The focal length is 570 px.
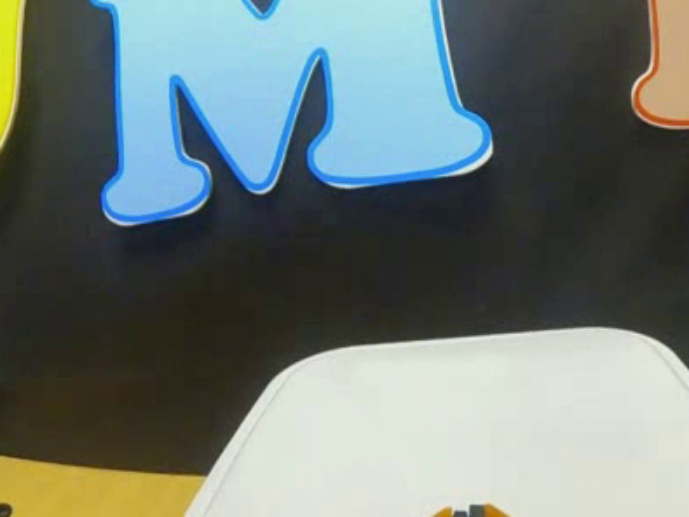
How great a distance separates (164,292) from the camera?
0.532 m

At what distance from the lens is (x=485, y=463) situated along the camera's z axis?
0.180 m

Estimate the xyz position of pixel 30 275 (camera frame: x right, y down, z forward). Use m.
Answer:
(-0.357, 0.013, 0.556)

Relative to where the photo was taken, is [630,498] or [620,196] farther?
[620,196]

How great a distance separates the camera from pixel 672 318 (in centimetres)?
48.4

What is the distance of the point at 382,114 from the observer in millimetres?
432

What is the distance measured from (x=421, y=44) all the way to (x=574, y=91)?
0.136 metres

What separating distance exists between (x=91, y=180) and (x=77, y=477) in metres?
0.450

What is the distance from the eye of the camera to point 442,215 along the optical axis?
465 mm

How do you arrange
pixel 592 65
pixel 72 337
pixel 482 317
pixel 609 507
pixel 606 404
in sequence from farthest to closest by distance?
1. pixel 72 337
2. pixel 482 317
3. pixel 592 65
4. pixel 606 404
5. pixel 609 507

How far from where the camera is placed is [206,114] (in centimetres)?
46.1

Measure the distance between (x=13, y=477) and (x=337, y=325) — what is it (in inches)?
23.17

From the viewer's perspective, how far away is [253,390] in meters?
0.558

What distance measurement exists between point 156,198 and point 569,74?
0.381 meters

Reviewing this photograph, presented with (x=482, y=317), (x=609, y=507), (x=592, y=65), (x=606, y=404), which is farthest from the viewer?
(x=482, y=317)

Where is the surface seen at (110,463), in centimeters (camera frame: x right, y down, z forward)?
(-32.1, 29.0, 64.3)

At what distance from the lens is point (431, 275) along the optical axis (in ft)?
1.588

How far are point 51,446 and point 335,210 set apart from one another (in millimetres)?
537

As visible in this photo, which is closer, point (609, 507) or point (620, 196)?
point (609, 507)

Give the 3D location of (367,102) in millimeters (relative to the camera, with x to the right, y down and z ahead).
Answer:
(14, -142, 432)

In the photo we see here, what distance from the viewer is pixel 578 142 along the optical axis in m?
0.434

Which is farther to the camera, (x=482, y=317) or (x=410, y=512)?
(x=482, y=317)

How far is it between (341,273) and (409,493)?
332mm
